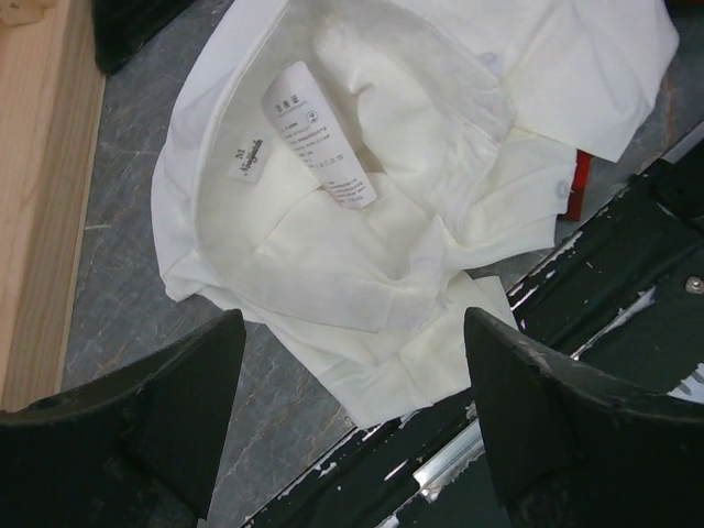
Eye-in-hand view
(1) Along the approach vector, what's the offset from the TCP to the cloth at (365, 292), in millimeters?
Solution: 64 millimeters.
